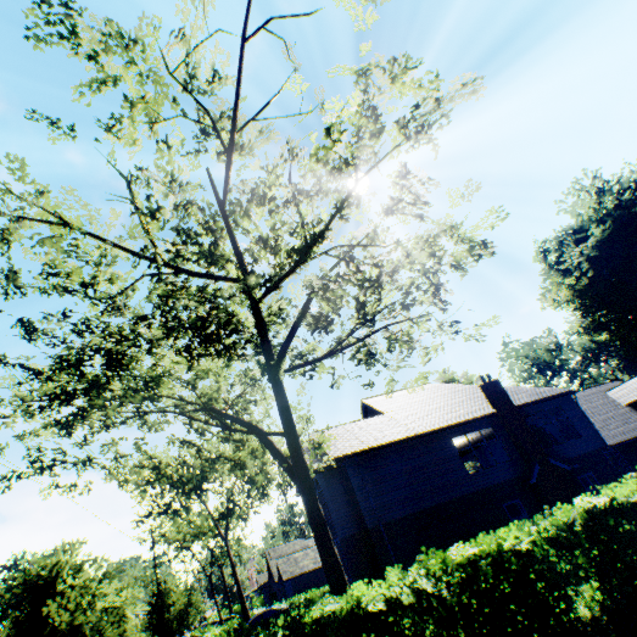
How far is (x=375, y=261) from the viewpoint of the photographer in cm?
1322

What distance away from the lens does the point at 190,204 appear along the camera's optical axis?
8.11 metres

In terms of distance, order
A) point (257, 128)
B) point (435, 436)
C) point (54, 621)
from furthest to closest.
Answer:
point (435, 436), point (54, 621), point (257, 128)

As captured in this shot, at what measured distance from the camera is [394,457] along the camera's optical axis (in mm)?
20202

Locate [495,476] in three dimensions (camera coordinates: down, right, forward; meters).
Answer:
(8.28, 9.13, 20.69)

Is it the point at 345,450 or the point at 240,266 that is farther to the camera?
the point at 345,450

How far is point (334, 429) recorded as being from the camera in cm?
2287

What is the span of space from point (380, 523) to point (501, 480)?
23.4ft

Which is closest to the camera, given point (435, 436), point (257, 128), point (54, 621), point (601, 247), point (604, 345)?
point (257, 128)

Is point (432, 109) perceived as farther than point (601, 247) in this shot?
No

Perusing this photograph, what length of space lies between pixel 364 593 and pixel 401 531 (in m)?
11.0

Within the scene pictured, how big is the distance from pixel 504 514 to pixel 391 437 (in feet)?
21.0

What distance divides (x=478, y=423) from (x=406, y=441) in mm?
4657

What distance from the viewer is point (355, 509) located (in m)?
18.8

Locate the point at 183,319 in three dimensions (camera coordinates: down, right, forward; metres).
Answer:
(0.05, -3.98, 11.18)

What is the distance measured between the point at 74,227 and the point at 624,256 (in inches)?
2103

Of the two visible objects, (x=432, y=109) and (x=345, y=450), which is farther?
(x=345, y=450)

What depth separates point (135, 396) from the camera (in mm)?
12321

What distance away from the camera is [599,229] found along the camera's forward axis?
144 ft

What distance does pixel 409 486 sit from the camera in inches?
767

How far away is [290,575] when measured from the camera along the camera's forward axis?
1686 inches

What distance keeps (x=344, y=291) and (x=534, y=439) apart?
1789 centimetres

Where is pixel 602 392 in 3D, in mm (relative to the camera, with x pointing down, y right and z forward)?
(5656, 21224, 30673)
